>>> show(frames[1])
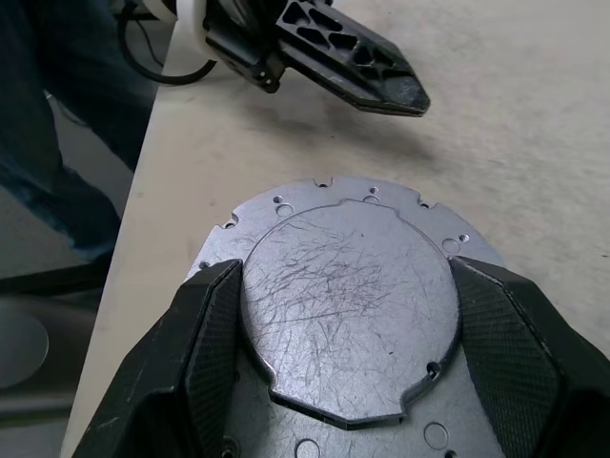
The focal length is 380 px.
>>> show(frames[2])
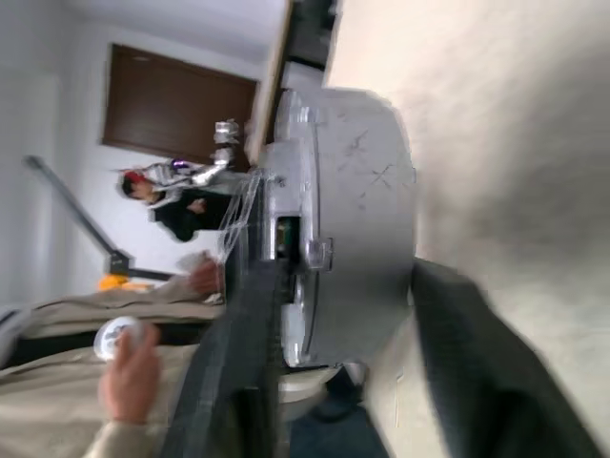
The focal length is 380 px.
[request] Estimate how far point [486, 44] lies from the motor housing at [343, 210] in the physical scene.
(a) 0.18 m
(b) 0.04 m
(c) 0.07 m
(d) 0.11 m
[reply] (a)
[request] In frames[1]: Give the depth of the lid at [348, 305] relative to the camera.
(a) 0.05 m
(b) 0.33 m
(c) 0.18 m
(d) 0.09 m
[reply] (d)
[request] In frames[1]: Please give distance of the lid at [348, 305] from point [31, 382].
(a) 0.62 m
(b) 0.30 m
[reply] (b)
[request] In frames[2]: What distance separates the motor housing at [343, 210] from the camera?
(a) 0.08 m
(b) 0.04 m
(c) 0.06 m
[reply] (a)
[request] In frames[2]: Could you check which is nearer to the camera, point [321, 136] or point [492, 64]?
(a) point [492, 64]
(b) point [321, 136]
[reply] (b)
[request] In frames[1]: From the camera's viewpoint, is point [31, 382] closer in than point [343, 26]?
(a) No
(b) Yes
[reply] (a)
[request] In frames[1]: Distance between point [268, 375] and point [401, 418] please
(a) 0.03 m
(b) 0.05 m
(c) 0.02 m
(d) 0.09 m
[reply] (a)
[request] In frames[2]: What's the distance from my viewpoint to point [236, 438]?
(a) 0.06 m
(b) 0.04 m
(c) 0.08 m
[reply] (a)
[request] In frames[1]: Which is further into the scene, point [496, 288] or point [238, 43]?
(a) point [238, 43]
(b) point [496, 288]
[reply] (a)
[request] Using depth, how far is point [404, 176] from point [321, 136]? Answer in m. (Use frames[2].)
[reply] 0.02 m
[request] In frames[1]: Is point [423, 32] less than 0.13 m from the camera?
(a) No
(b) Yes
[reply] (a)
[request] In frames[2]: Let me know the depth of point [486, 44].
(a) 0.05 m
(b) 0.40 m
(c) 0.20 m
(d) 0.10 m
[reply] (c)
